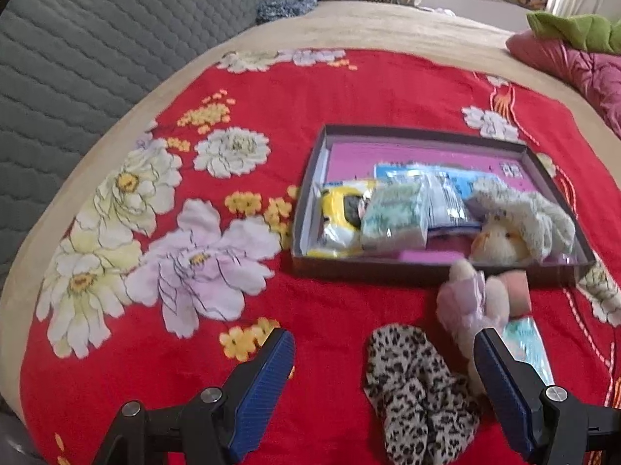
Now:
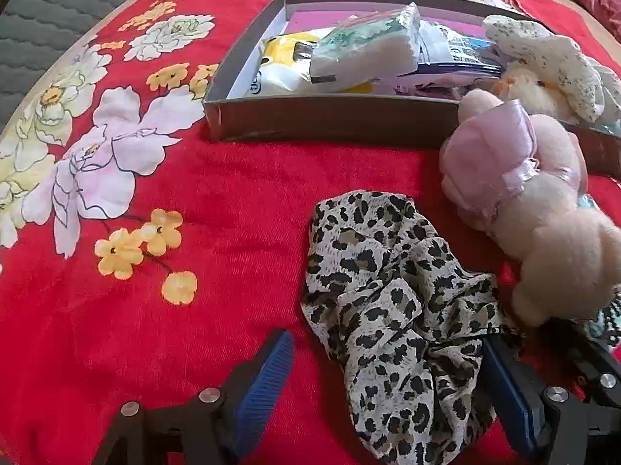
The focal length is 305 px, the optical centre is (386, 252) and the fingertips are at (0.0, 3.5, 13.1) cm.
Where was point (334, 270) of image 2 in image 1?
[381, 372]
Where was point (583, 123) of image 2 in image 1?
[535, 263]
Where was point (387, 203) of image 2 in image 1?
[411, 334]
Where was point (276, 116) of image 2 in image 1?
[340, 269]
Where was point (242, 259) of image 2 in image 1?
[323, 356]
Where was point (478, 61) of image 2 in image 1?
[466, 220]
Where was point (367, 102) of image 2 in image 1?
[396, 266]
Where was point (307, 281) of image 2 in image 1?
[367, 377]
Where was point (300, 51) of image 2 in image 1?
[348, 206]
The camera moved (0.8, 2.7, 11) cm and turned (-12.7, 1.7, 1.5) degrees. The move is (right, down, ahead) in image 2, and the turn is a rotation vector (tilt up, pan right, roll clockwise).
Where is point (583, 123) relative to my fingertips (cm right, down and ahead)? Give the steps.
Match in image 1: (535, 263)
Lens distortion: too large to triangulate
Depth ≈ 14.5 cm
Right of the camera ≈ 12.0 cm
Down from the camera ≈ -7.8 cm
From the fingertips = (right, down, depth) - fingertips = (12.0, -7.8, 14.5) - (0.0, 3.5, 13.1) = (12.0, -11.3, 1.4) cm
If I closed now, would that point be between the fingertips? no
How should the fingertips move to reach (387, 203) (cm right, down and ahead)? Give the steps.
Match in image 1: (411, 334)
Lens distortion: too large to triangulate
Depth ≈ 12.6 cm
Right of the camera = (x - centre x) * depth / focal length = (387 - 386) * 12.6 / 305 = 0.0 cm
Down from the camera = (y - centre y) * depth / focal length = (203 - 252) * 12.6 / 305 = -2.0 cm
From the fingertips = (right, down, depth) - fingertips = (0.0, -2.0, 12.6) - (0.0, 3.5, 13.1) = (0.0, -5.5, -0.5) cm
If I closed now, would that point be between the fingertips? no
